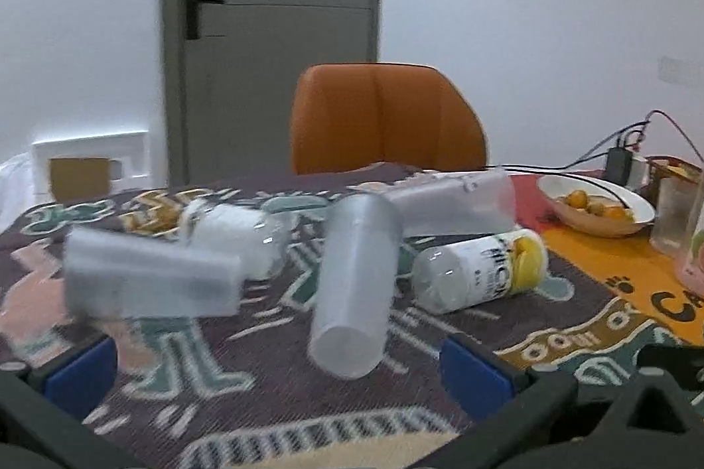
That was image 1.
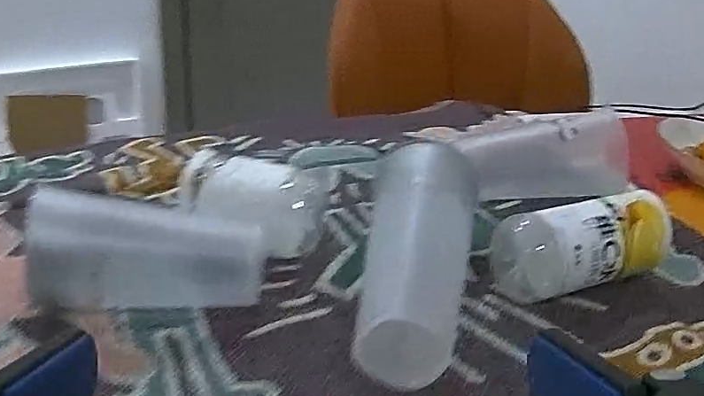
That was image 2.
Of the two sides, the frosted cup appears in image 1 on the left.
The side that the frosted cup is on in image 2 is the left.
